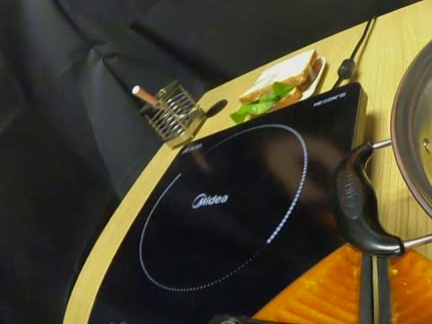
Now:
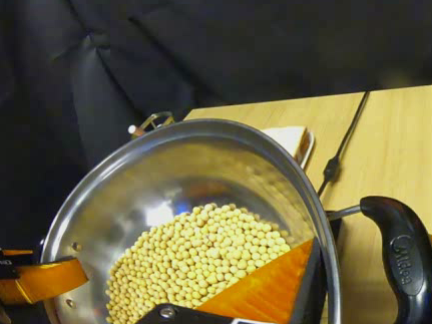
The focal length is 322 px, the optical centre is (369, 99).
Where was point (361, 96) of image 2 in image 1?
[367, 23]
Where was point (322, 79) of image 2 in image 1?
[325, 25]
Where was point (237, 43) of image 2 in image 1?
[237, 10]
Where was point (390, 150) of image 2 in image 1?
[410, 48]
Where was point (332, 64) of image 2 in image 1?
[335, 7]
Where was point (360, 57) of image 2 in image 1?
out of view
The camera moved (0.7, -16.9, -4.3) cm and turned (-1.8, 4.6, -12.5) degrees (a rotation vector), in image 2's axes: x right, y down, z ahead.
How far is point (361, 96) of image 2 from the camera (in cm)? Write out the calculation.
In image 1: (367, 23)
Lens distortion: too large to triangulate
Depth by eye ≈ 61.7 cm
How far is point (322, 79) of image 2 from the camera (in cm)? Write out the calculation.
In image 1: (325, 25)
Lens distortion: too large to triangulate
Depth by eye ≈ 70.3 cm
